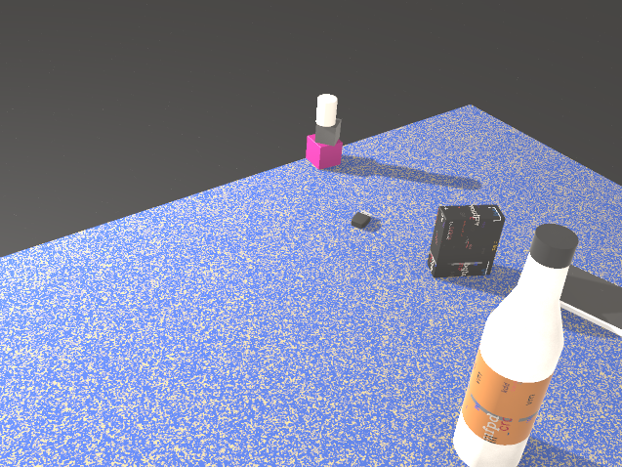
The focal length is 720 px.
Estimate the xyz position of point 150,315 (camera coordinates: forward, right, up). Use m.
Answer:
(0.738, -0.162, -0.083)

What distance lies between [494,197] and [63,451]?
618 mm

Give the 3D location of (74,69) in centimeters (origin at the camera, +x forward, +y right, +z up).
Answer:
(279.2, -90.0, 62.4)

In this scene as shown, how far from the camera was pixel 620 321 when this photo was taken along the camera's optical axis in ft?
2.502

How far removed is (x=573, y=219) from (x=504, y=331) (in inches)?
17.99

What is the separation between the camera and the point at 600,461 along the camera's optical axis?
2.050ft

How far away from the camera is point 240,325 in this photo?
2.408 ft

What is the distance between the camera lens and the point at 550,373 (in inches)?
21.42

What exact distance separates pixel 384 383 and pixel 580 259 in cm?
33.2

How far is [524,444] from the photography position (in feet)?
1.961

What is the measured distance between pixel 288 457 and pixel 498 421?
177 millimetres

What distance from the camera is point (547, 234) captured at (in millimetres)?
495

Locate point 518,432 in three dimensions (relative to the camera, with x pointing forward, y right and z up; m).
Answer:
(0.576, 0.167, -0.160)

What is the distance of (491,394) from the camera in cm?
55.9

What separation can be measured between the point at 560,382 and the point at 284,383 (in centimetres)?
27.0

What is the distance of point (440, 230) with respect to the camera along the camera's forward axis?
30.83 inches

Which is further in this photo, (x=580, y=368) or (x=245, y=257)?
(x=245, y=257)

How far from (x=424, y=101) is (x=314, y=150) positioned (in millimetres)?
1906

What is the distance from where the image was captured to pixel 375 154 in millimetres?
1031
